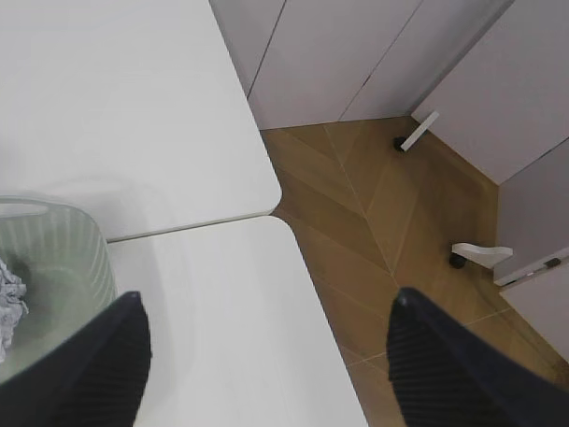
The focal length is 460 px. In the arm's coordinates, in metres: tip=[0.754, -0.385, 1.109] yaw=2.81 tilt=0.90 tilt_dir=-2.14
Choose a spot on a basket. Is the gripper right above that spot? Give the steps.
Basket: at (56, 270)
Where the gripper would land: (155, 387)
Error right in the picture: about -0.097 m
Error up in the picture: about 0.101 m
Picture right, in the arm's axes = (cos(yaw), sin(yaw)) = (cos(2.81), sin(2.81)) = (-0.946, 0.326)
Picture up, in the arm's axes = (-sin(yaw), cos(yaw)) = (-0.326, -0.946)
Move = error right * picture right + error up * picture up = -0.097 * (-0.946, 0.326) + 0.101 * (-0.326, -0.946) = (0.059, -0.127) m
New position = tip + move = (0.754, -0.385) + (0.059, -0.127) = (0.813, -0.512) m
Length of the move = sqrt(0.059^2 + (-0.127)^2) = 0.140 m
Lined up (within 0.02 m)? 0.140 >= 0.02, so no
